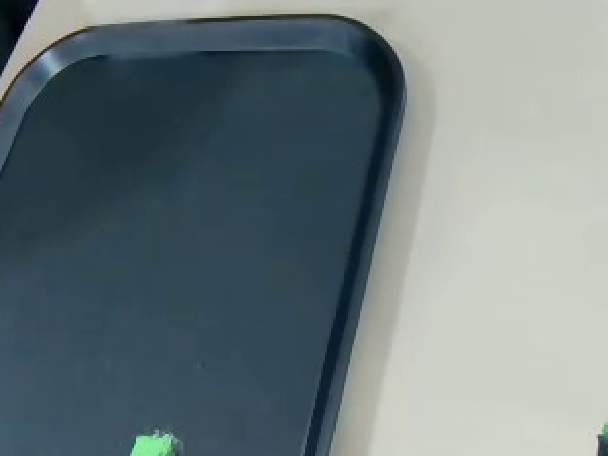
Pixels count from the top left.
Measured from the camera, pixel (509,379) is 29.0 cm away.
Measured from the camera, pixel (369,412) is 30.5 cm away.
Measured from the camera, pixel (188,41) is 42.8 cm away.
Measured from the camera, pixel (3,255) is 41.2 cm away.
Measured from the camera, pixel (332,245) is 34.1 cm away.
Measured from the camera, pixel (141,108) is 42.0 cm away.
